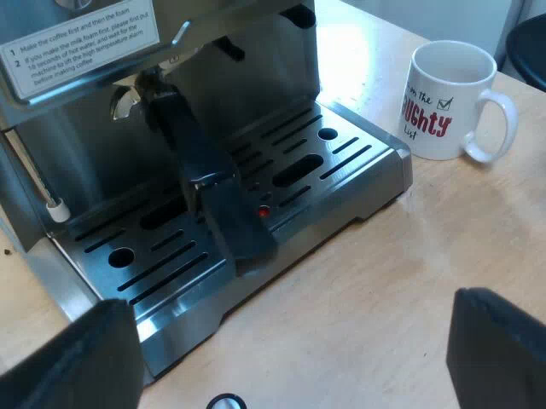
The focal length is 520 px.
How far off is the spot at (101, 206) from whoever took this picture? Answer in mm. I'd say 417 millimeters.
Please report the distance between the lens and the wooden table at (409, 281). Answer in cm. The camera is 44.3 centimeters from the wooden table at (409, 281).
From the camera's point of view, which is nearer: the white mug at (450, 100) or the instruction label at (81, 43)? The instruction label is nearer.
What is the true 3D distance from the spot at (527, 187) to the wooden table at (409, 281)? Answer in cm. Somewhere around 17.6 centimeters.
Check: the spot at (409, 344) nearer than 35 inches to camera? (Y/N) Y
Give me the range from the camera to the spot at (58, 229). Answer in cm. 40.2 centimeters from the camera.
